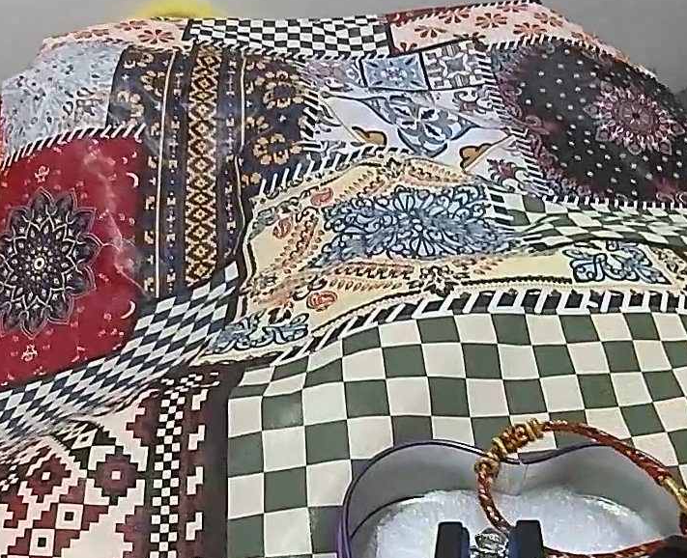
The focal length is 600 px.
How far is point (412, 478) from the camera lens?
16.4 centimetres

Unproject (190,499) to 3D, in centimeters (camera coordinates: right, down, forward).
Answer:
(-5.5, 7.1, 18.7)

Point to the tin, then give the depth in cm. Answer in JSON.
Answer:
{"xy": [363, 489], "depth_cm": 16.1}

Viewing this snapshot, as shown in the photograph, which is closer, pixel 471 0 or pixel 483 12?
pixel 483 12

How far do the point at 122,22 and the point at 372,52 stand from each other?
12.00 inches

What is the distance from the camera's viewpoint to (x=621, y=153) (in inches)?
21.24

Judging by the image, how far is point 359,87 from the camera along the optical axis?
602 mm

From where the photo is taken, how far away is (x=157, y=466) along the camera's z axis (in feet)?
0.645

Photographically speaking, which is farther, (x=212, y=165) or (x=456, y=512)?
(x=212, y=165)

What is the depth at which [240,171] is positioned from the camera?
476 millimetres

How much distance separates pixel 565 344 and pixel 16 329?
0.406 metres

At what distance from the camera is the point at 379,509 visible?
0.159 metres

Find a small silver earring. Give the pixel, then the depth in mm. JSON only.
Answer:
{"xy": [489, 540], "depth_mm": 144}

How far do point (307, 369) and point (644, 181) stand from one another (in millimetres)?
442

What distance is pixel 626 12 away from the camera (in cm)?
135.4

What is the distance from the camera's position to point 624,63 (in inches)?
25.05

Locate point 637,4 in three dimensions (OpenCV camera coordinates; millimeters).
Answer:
(720, -781, 1339)

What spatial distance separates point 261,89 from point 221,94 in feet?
0.119

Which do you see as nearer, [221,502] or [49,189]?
[221,502]
